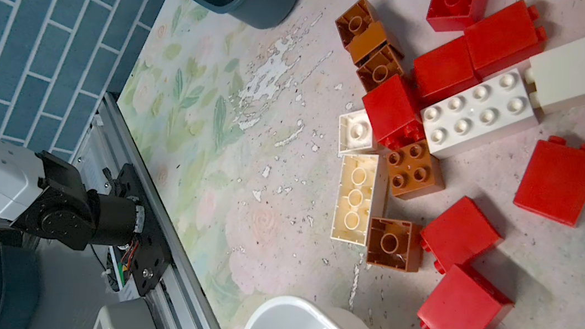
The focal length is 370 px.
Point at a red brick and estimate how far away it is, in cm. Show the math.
Location: (555, 180)
Edges: (543, 216), (571, 147)
Apparent span = sqrt((571 - 543)^2 + (216 - 147)^2) = 74 px
Actual span: about 3.9 cm
Distance = focal length * actual span / apparent span = 370 * 3.9 / 74 = 19.5 cm
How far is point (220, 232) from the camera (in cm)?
41.3
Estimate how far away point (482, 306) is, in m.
0.207
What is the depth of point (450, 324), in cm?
21.6
